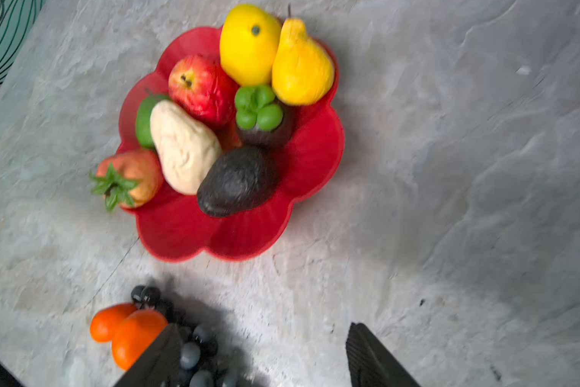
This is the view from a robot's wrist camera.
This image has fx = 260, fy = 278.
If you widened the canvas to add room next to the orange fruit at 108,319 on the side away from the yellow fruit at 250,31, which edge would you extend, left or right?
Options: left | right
left

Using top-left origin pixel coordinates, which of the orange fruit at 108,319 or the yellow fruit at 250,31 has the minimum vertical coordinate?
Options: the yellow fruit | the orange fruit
the yellow fruit

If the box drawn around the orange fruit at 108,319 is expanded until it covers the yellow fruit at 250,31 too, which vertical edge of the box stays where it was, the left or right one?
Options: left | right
left

